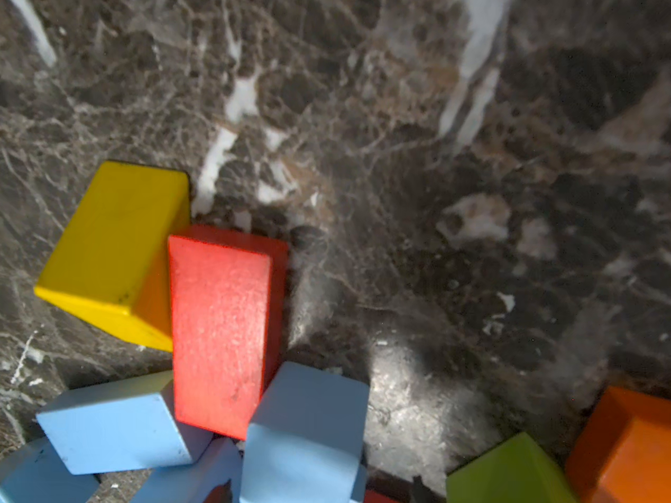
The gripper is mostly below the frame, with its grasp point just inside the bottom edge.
Operator: How far sideways, vertically and forward or back is the light blue block seen at (305, 432) from the tool tip, in inches?
Robot: left: 0.1 inches, up: 0.7 inches and forward: 0.2 inches
Operator: How far sideways, vertically and forward or back is the red block seen at (228, 267) from the tool tip, in inches?
Robot: left: 0.9 inches, up: 2.1 inches and forward: 1.0 inches
